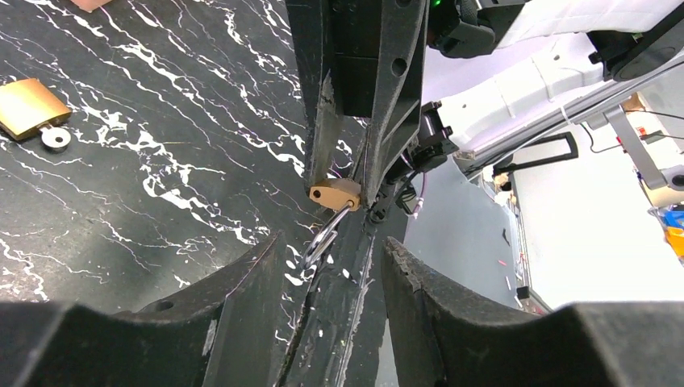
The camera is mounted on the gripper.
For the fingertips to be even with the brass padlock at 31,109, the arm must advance 0.157 metres.
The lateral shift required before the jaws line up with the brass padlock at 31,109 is 0.250 metres to the left.
